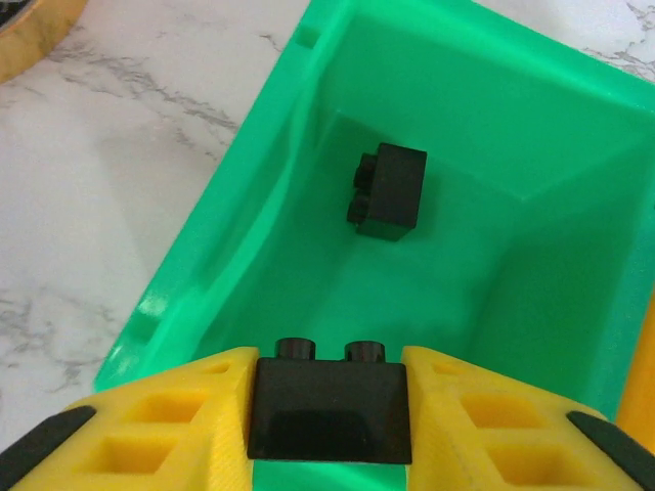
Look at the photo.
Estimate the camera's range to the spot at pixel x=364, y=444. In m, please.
0.082
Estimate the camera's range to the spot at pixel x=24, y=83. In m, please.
0.185
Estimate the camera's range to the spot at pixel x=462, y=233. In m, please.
0.183
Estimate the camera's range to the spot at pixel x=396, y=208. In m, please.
0.153
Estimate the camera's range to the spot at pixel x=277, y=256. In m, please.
0.177
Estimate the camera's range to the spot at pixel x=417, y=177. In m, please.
0.156
